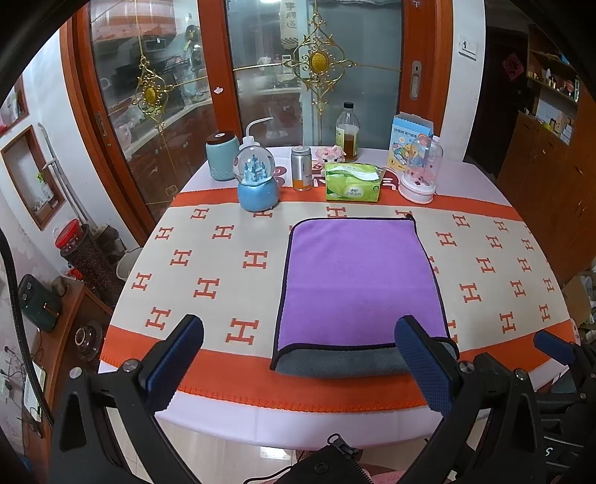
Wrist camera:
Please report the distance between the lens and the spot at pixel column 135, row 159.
90.5 cm.
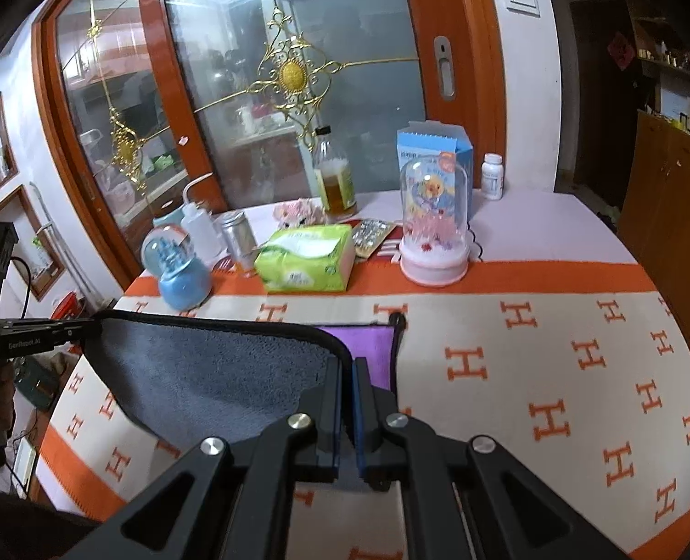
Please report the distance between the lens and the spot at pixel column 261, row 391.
13.3 cm.
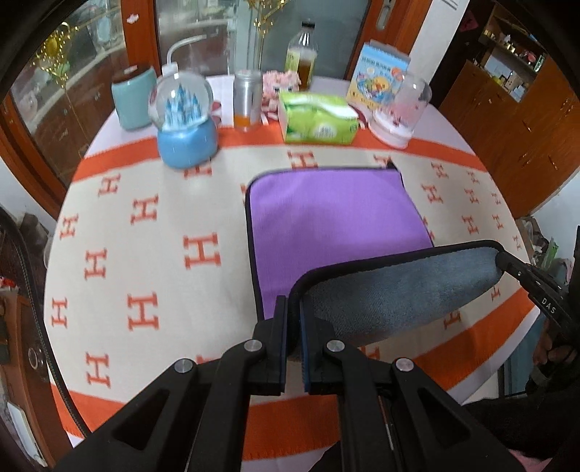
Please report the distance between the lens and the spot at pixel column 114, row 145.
32.7 cm.
